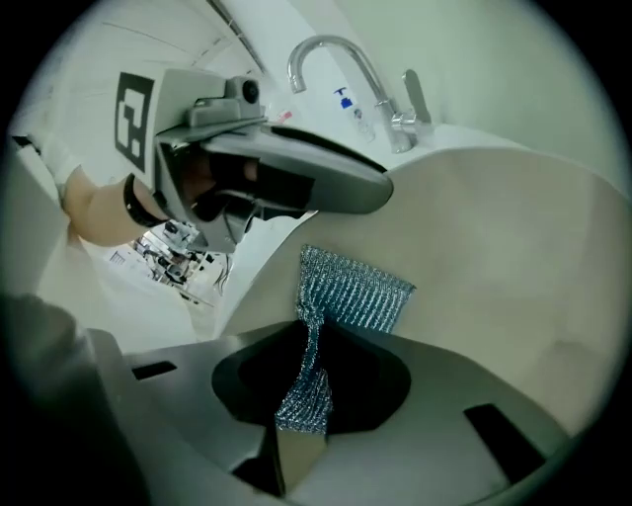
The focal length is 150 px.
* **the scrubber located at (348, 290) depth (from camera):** 0.112 m
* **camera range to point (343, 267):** 0.115 m
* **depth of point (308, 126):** 1.164 m
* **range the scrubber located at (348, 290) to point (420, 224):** 0.073 m
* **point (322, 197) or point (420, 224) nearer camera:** Point (322, 197)
